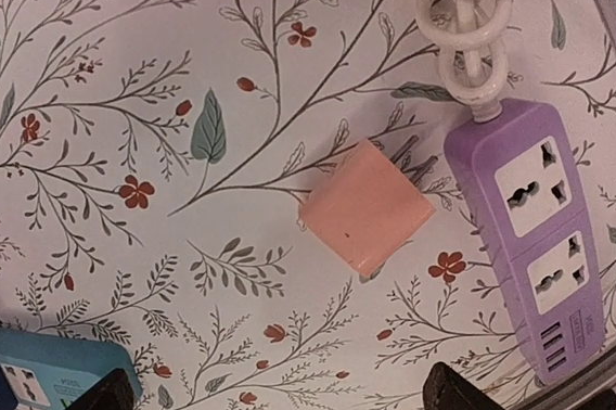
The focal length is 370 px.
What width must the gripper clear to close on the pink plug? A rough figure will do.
40mm
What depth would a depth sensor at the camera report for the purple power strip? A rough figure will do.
147mm
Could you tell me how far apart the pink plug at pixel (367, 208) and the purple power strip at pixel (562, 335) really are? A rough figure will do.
137mm
